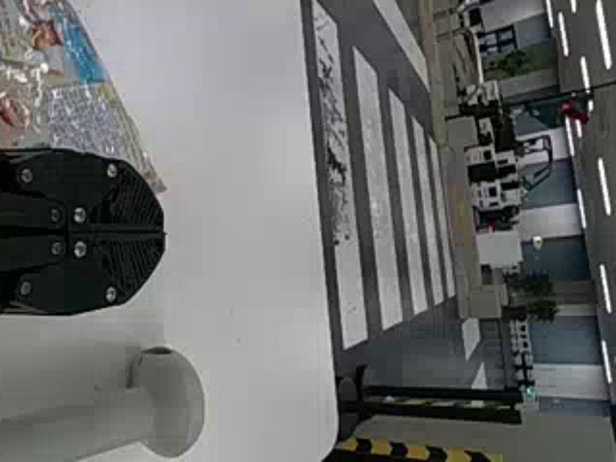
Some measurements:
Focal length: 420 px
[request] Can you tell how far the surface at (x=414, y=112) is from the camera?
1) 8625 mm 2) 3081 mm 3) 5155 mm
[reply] 3)
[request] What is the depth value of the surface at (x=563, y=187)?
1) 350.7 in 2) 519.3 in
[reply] 2)
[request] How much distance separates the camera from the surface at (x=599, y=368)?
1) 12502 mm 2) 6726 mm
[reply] 1)
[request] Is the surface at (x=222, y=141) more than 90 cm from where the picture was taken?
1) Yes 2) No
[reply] 2)
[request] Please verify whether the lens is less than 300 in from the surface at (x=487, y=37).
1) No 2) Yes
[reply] 1)
